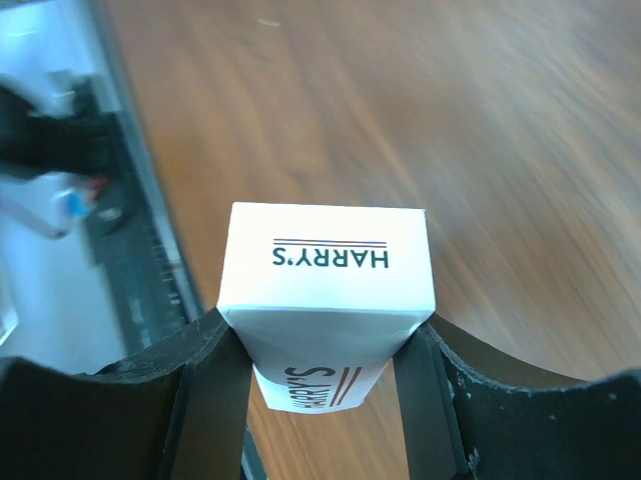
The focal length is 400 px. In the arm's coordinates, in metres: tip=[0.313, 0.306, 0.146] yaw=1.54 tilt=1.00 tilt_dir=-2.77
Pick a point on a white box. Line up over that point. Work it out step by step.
White box: at (328, 287)
Going straight down, the gripper lands at: (433, 274)
Offset right in the picture ≈ 0.027 m, ignoring height (the point only appears left of the landing spot because of the viewpoint)
Offset up in the picture ≈ 0.007 m, ignoring height (the point only appears below the landing spot because of the viewpoint)
Picture right, in the arm's axes = (cos(yaw), sin(yaw)) = (cos(1.54), sin(1.54)) = (0.031, 1.000)
Picture up, in the arm's axes = (-sin(yaw), cos(yaw)) = (-1.000, 0.031)
Move = offset right × picture right + offset up × picture up = 0.027 × (0.031, 1.000) + 0.007 × (-1.000, 0.031) = (-0.006, 0.027) m
New position = tip + move = (0.313, 0.306) + (-0.006, 0.027) = (0.307, 0.333) m
Length of the move = √((-0.006)² + 0.027²) = 0.028 m
Lined up before the move (within 0.02 m)? 0.028 ≥ 0.02, so no
